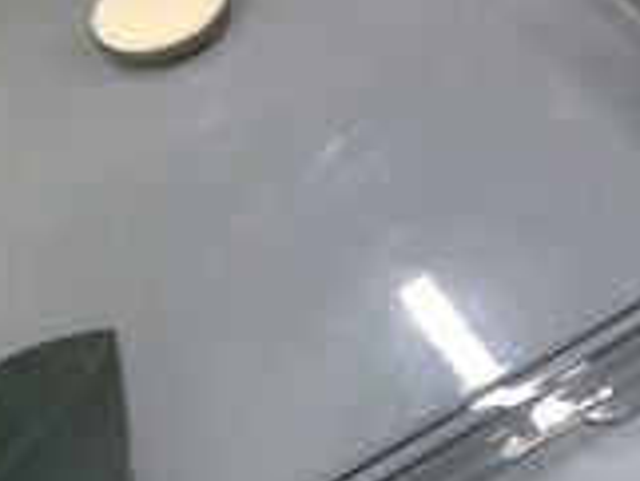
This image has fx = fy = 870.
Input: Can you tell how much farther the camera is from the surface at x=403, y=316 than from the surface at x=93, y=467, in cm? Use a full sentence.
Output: The range offset of the surface at x=403, y=316 beyond the surface at x=93, y=467 is 7.5 cm.
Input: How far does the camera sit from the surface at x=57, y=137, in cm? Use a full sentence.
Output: The distance between the lens and the surface at x=57, y=137 is 21.5 cm.
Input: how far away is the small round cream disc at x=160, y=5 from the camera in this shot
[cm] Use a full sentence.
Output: From the viewpoint of this photo, the small round cream disc at x=160, y=5 is 22.7 cm away.
